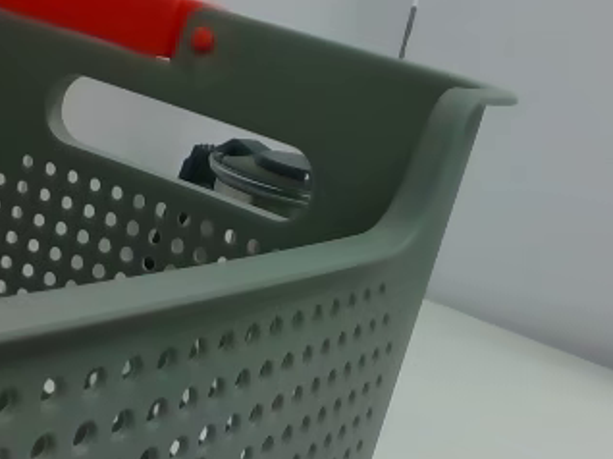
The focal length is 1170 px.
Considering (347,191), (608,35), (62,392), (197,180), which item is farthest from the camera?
(608,35)

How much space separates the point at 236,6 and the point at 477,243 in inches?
11.78

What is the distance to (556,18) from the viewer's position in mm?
851

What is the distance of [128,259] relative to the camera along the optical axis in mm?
430

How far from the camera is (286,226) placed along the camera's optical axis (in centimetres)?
39.6

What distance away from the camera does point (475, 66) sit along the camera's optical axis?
0.876 m

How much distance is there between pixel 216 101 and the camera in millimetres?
407

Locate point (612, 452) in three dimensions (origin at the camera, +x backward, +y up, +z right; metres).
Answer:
(-0.651, -0.124, 0.169)

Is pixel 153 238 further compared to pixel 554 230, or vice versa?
pixel 554 230

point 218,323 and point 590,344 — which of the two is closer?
point 218,323

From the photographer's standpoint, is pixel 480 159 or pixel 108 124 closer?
pixel 108 124

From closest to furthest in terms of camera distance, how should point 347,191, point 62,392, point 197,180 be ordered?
point 62,392 → point 347,191 → point 197,180

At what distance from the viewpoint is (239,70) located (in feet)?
1.320

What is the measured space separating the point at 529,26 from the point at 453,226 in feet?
0.513

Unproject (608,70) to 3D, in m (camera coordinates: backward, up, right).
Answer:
(-0.841, 0.112, 0.212)

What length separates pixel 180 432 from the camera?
0.221m

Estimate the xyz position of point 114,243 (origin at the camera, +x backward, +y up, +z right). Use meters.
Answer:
(-0.429, -0.005, -0.070)

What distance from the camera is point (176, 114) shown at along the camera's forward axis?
691 millimetres

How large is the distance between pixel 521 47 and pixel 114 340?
711mm

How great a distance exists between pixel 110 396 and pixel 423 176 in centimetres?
11.8

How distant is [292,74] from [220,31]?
3.4 cm

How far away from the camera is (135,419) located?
205mm

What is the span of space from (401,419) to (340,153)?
0.270m
